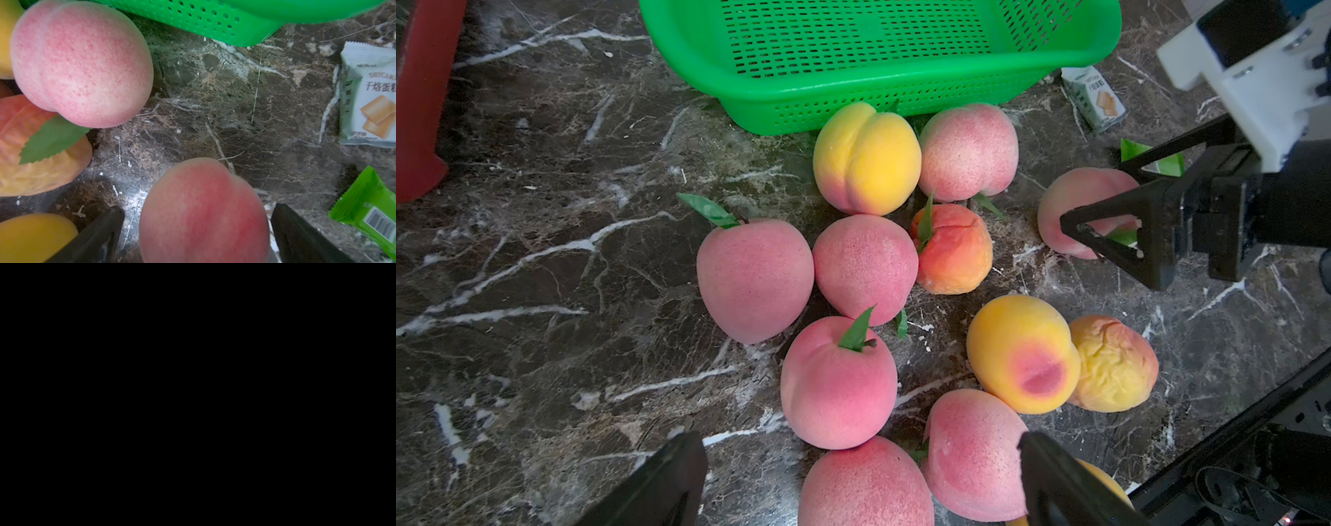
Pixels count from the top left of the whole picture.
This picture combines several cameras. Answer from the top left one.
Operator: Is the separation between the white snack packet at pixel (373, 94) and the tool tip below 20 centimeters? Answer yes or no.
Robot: yes
